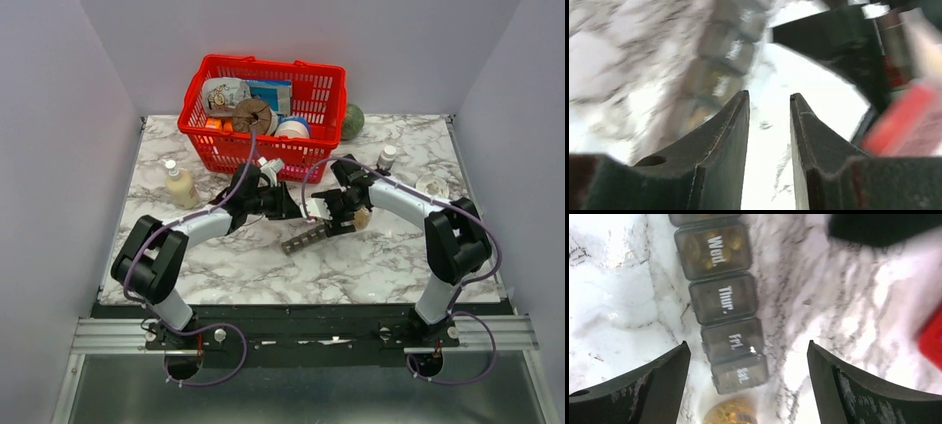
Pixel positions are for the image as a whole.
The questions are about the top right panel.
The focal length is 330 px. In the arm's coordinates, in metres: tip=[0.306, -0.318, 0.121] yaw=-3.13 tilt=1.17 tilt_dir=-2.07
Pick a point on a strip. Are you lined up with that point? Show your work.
Strip: at (722, 42)
Going straight down, the gripper lands at: (656, 93)
Gap right in the image: about 0.037 m
Gap up in the image: about 0.036 m
Image right, in the arm's axes = (cos(yaw), sin(yaw)) = (cos(-3.13), sin(-3.13)) = (-1.000, -0.012)
Image up, in the arm's axes = (-sin(yaw), cos(yaw)) = (0.012, -1.000)
Move = gap right * image right + gap up * image up = 0.037 * (-1.000, -0.012) + 0.036 * (0.012, -1.000) = (-0.037, -0.036) m
Goal = tip + move = (0.306, -0.318) + (-0.037, -0.036) = (0.269, -0.354) m
Distance to move = sqrt((-0.037)^2 + (-0.036)^2) = 0.052 m
Lined up (within 0.02 m)? 0.052 >= 0.02, so no
